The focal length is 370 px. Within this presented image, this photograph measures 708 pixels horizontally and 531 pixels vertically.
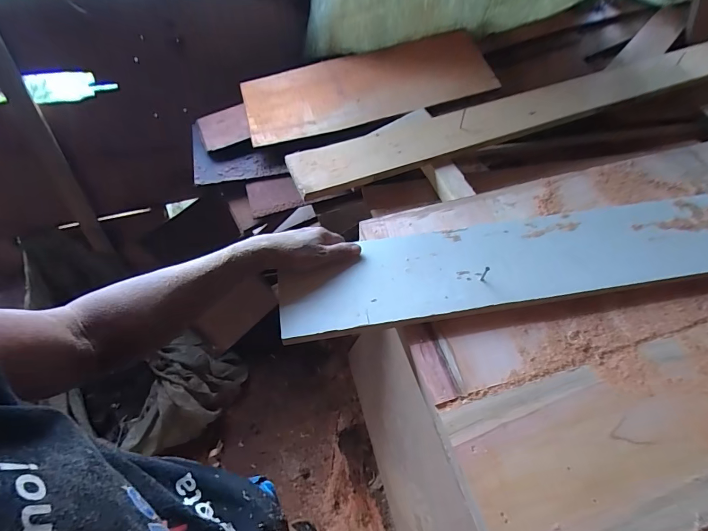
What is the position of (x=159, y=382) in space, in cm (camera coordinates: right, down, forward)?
(-58.0, 34.8, 110.8)

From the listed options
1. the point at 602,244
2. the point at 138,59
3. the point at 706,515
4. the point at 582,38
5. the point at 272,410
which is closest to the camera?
the point at 706,515

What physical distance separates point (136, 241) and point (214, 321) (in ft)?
1.108

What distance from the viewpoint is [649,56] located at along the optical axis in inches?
36.39

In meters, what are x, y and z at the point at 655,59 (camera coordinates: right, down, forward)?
(0.746, -0.509, 0.920)

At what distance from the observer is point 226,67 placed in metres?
0.933

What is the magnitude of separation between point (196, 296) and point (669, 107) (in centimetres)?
108.6

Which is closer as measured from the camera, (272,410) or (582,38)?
(582,38)

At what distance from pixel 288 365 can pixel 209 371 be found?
0.251m

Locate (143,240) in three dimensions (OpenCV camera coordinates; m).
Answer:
(-0.642, -0.076, 1.135)

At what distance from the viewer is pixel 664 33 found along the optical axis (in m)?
0.985

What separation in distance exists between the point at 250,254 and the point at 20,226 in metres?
0.913

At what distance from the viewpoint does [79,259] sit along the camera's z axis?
42.48 inches

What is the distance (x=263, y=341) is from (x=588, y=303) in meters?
1.007

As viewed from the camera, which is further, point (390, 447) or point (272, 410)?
point (272, 410)

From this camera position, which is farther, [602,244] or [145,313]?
[602,244]

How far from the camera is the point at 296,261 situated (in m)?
0.479

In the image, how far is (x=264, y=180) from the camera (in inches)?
33.36

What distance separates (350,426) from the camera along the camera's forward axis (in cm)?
122.2

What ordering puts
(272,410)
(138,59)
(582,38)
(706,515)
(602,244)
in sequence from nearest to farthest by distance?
1. (706,515)
2. (602,244)
3. (138,59)
4. (582,38)
5. (272,410)

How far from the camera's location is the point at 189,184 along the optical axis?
3.669 feet

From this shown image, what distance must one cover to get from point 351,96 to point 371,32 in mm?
163

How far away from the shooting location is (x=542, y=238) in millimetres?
541
